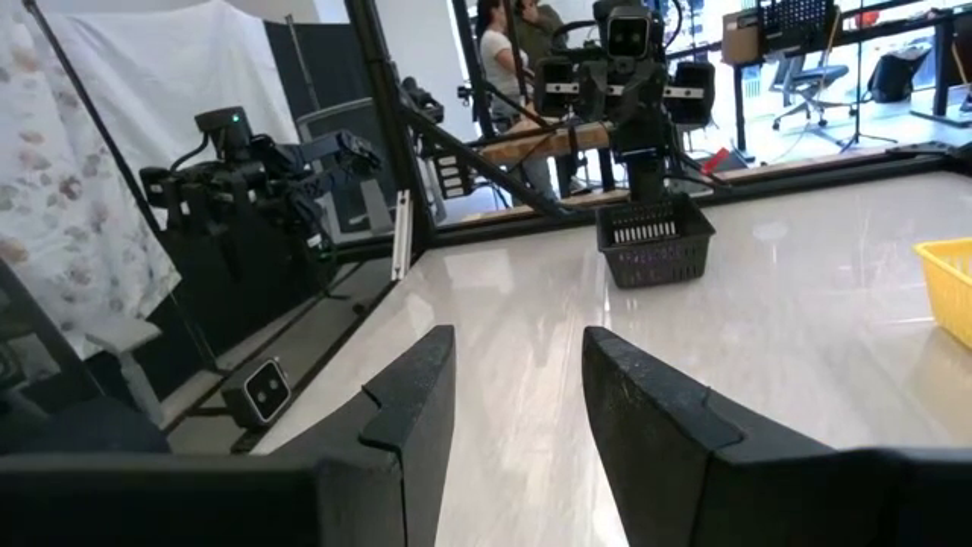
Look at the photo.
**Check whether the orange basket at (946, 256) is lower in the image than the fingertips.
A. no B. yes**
A

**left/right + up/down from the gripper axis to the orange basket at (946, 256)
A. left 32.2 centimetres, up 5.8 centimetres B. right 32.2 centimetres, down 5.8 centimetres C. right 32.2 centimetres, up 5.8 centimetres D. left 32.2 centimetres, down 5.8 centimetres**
B

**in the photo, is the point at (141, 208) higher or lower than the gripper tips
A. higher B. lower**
A

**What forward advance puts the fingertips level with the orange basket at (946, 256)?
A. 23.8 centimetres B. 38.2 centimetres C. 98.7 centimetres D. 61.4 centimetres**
A

